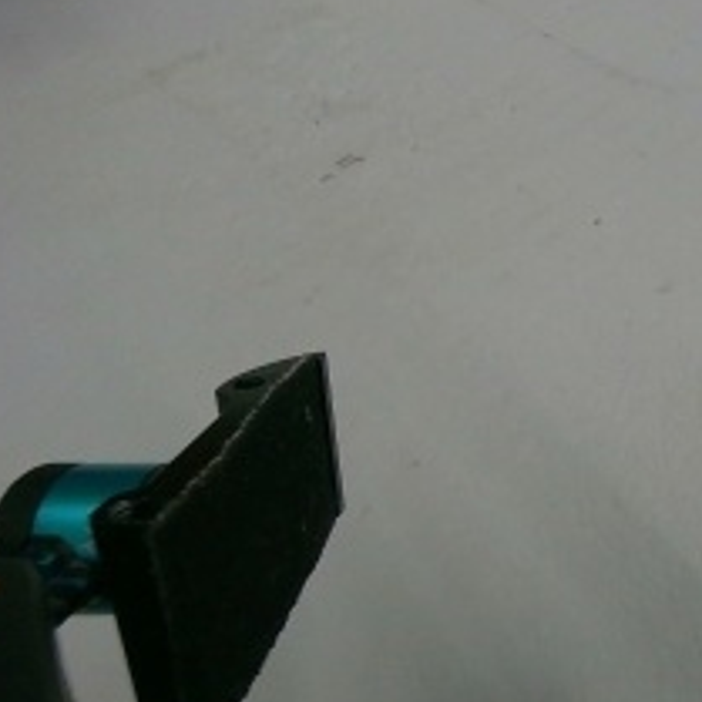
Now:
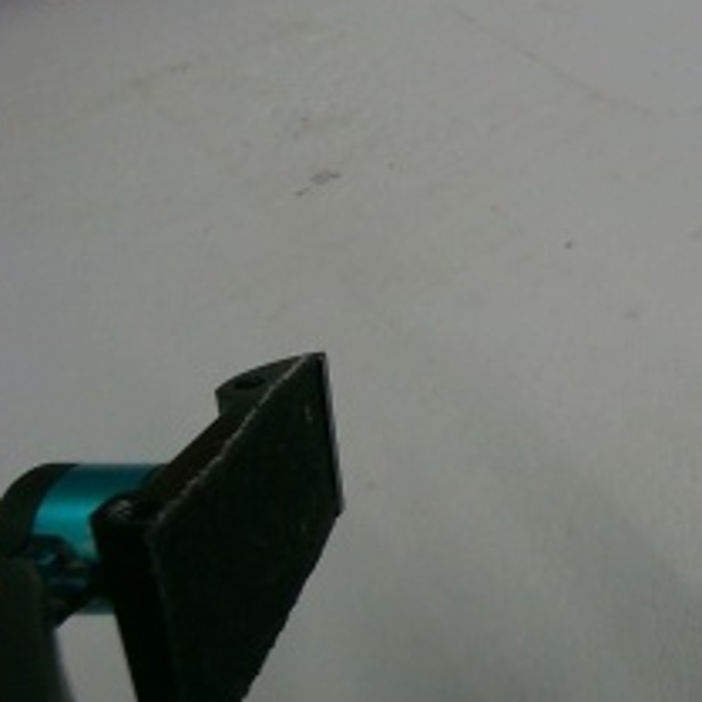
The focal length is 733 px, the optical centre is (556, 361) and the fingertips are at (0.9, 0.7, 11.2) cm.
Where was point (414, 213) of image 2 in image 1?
[441, 194]
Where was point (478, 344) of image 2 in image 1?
[511, 323]
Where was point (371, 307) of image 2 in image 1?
[402, 289]
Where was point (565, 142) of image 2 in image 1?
[588, 120]
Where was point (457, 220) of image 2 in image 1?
[484, 200]
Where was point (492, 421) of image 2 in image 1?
[527, 400]
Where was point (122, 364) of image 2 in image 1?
[151, 354]
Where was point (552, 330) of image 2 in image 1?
[585, 307]
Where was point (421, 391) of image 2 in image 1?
[456, 371]
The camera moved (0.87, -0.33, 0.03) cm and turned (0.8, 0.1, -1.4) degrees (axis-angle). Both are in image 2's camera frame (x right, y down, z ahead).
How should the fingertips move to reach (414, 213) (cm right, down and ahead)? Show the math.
In image 1: (441, 194)
Lens distortion: small
Without the rotation = (441, 194) rotated by (-0.8, -0.1, 1.4) degrees = (444, 202)
Shift in x = 444 - 414 = 30 px
Pixels from centre = 444 - 556 = -112 px
Depth = (focal length · move right - pixels from centre · move ahead) / shift = (733 · 0.87 - (-112) · 0.03) / 30 = (637.71 - (-3.36)) / 30 = 641.07 / 30 = 21.4 cm
Right of the camera = (x - centre x) · depth / focal length = (414 - 556) · 21.4 / 733 = -4.1 cm
Down from the camera = (y - centre y) · depth / focal length = (213 - 361) · 21.4 / 733 = -4.3 cm
From the fingertips = (right, down, depth) - fingertips = (-4.1, -4.3, 21.4) - (0.9, 0.7, 11.2) = (-5.0, -5.0, 10.2) cm
Would the fingertips close on that exact spot? no
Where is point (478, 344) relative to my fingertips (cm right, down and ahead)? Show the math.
In image 1: (511, 323)
Lens distortion: small
Without the rotation = (511, 323) rotated by (-0.8, -0.1, 1.4) degrees = (511, 332)
Shift in x = 511 - 478 = 33 px
Pixels from centre = 511 - 556 = -45 px
Depth = (focal length · move right - pixels from centre · move ahead) / shift = (733 · 0.87 - (-45) · 0.03) / 33 = (637.71 - (-1.35)) / 33 = 639.06 / 33 = 19.4 cm
Right of the camera = (x - centre x) · depth / focal length = (478 - 556) · 19.4 / 733 = -2.1 cm
Down from the camera = (y - centre y) · depth / focal length = (344 - 361) · 19.4 / 733 = -0.4 cm
From the fingertips = (right, down, depth) - fingertips = (-2.1, -0.4, 19.4) - (0.9, 0.7, 11.2) = (-3.0, -1.1, 8.2) cm
Would the fingertips close on that exact spot? no
